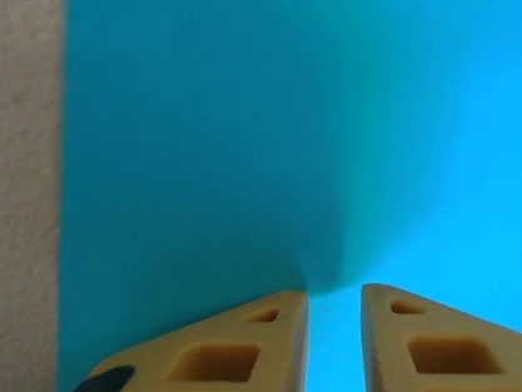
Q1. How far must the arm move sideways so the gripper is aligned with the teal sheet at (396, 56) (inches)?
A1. Right: 0.4 in

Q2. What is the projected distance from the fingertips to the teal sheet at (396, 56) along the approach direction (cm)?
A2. 0.6 cm

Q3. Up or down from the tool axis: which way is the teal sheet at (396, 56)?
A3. Up

